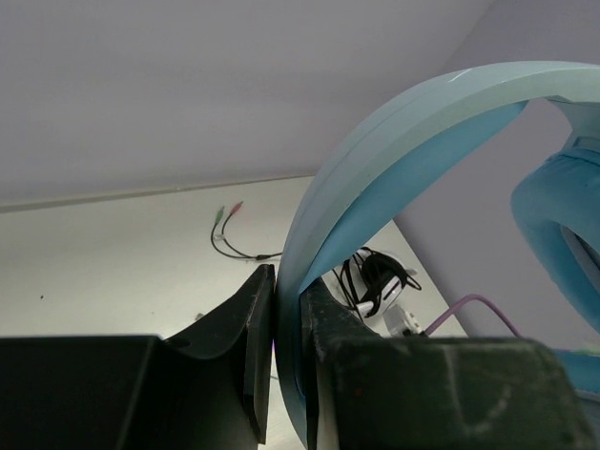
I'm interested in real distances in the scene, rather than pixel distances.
The spot at (283, 13) lies at a distance from the spot at (498, 136) of about 19.8 in.
The distance between the camera and the spot at (498, 136) comes out to 30.4 in.
The spot at (406, 226) has a depth from the camera of 39.4 in.
The distance from the camera to the spot at (228, 120) is 27.6 in.
Along the camera's viewing axis, the spot at (283, 13) is 22.2 in out.
The spot at (554, 113) appears at a camera distance of 26.9 in.
The camera depth at the spot at (486, 79) is 4.1 in.
The spot at (513, 245) sits 30.7 in from the camera.
